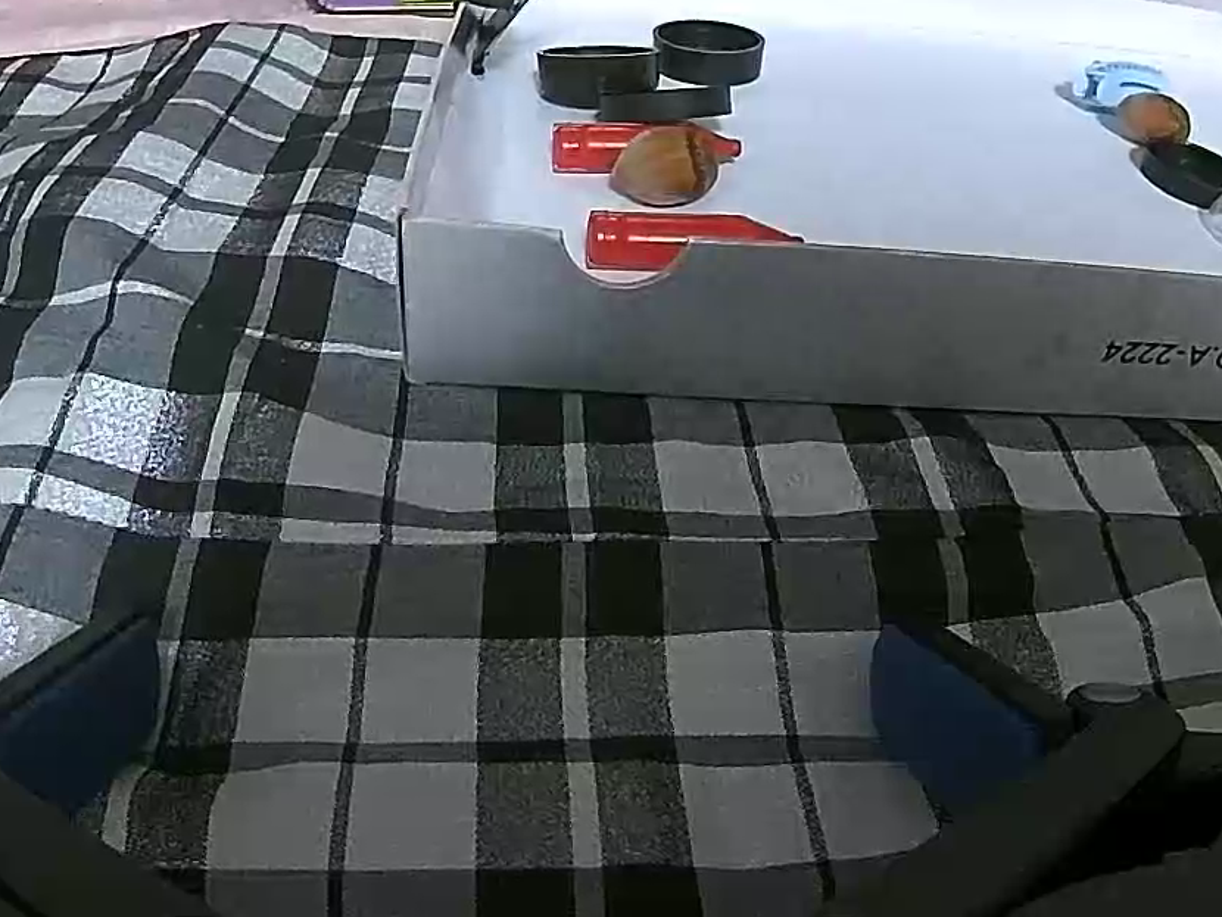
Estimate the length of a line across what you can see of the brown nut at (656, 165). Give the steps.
Physical size: about 2.6 cm
Edges: (613, 165), (719, 165)
Size in the image = 719 - 613 = 106 px
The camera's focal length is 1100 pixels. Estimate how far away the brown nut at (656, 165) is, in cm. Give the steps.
Distance from the camera = focal length * physical size / size in the image = 1100 * 2.6 / 106 = 27.0 cm
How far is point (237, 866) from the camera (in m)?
0.125
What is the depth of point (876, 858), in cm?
12.6
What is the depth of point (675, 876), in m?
0.125
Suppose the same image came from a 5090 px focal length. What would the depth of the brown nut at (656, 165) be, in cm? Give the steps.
Distance from the camera = focal length * physical size / size in the image = 5090 * 2.6 / 106 = 124.8 cm
